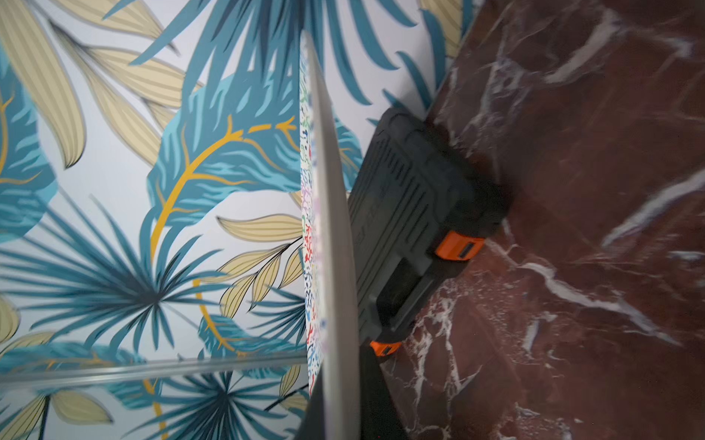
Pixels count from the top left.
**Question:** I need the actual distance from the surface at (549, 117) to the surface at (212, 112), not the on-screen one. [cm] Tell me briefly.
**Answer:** Somewhere around 47.5 cm.

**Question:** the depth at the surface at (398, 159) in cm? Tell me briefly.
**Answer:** I'd estimate 39.0 cm.

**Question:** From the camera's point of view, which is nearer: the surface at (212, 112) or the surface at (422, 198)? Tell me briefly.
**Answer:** The surface at (422, 198), it seems.

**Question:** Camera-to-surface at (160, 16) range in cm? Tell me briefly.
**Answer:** It's 33.2 cm away.

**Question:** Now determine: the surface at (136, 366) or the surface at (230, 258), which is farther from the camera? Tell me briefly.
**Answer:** Looks like the surface at (136, 366).

